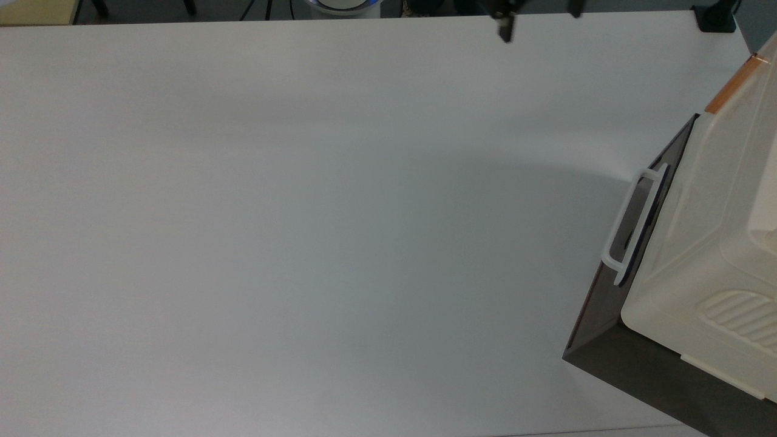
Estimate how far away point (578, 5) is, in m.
0.63
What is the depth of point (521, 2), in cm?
58.6
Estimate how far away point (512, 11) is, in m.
0.59
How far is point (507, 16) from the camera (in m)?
0.59
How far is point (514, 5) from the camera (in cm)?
58.5
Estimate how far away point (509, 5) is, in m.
0.59
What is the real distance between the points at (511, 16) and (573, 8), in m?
0.10
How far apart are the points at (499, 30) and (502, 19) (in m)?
0.02
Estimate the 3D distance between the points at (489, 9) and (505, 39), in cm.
5.3
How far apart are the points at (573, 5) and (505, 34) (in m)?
0.09
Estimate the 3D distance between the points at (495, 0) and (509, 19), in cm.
4.2
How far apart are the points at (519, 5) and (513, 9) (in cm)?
0.8
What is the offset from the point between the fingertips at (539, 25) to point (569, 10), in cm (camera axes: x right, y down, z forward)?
3.8, -2.1, 0.6
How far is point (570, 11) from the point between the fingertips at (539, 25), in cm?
4.3
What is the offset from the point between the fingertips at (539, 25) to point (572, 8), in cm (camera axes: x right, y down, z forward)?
3.9, -2.0, 0.0
